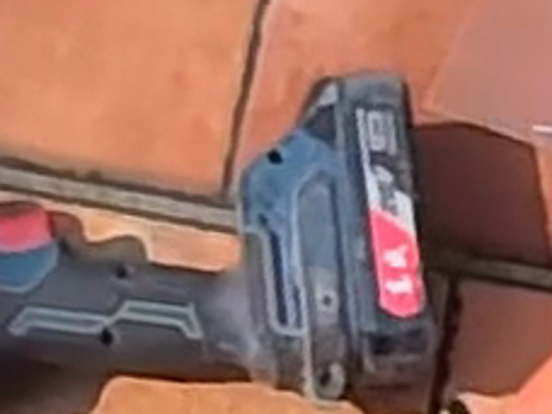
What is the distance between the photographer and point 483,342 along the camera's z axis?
0.651 metres

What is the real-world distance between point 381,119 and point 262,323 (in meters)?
0.085

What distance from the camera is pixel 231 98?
678 millimetres

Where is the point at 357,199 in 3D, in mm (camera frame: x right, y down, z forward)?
(29, -3, 595)

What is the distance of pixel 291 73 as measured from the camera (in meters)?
0.682

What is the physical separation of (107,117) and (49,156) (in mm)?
29

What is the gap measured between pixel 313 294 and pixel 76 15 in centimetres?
17.8

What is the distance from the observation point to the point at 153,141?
67.2 cm

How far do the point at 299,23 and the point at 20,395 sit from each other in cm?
19.6

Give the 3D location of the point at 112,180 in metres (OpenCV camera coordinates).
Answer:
(-0.066, -0.011, 0.667)

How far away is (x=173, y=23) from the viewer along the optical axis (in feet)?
2.250

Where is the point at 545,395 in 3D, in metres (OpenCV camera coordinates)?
(0.098, 0.069, 0.611)

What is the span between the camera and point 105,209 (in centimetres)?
66.1

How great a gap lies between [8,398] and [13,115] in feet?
0.410

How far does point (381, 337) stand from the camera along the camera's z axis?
1.907 ft

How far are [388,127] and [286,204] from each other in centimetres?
4.6

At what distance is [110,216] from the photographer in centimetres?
65.9

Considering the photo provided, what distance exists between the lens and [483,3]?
2.276 ft
